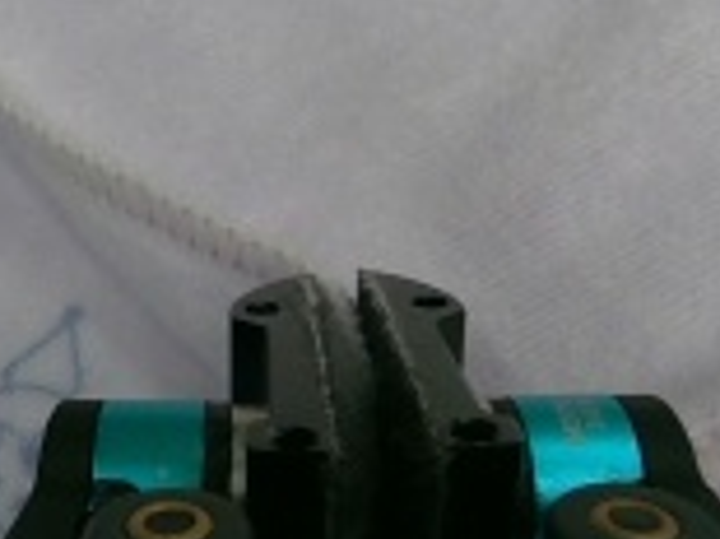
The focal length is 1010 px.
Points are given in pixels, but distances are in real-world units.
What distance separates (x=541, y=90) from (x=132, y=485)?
0.08 meters

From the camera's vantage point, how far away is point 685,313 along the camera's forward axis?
119mm

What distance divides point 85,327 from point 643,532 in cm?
7.2

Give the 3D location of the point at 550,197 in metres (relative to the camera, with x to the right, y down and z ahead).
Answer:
(0.022, -0.008, 0.125)

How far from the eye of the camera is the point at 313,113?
0.430 ft

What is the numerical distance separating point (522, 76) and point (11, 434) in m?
0.08

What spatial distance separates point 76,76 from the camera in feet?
0.44

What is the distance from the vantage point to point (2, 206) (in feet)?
0.41

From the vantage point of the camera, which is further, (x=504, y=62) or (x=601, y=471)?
(x=504, y=62)

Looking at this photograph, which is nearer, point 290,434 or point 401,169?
point 290,434

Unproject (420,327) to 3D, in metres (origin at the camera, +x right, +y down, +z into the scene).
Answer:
(0.005, 0.005, 0.092)

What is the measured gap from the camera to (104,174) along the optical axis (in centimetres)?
12.7

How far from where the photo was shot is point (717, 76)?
0.13 meters

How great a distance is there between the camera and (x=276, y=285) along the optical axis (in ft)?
0.32

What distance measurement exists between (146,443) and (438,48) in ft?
0.24

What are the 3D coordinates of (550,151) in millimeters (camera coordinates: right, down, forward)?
(23, -14, 127)

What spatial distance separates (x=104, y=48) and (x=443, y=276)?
62 mm

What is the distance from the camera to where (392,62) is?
134 millimetres

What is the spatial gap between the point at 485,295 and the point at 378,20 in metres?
0.05

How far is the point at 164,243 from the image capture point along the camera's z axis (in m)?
0.12

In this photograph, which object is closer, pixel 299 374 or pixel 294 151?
pixel 299 374
